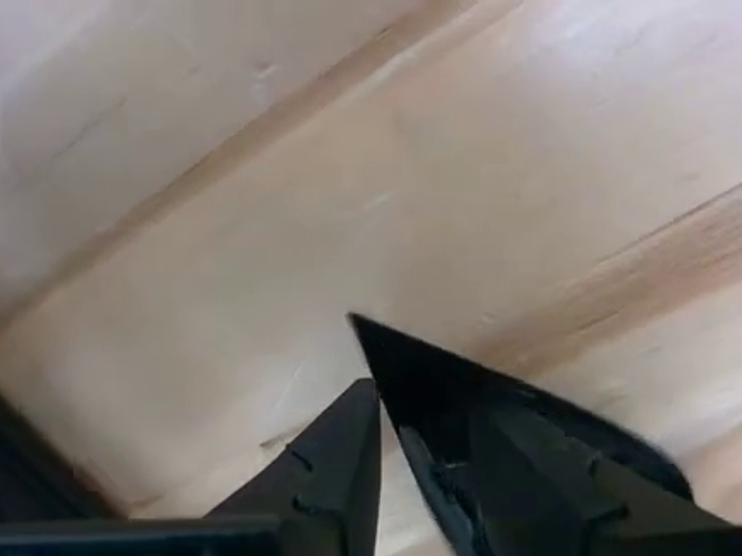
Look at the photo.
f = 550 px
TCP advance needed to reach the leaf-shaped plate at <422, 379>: 0.7 centimetres
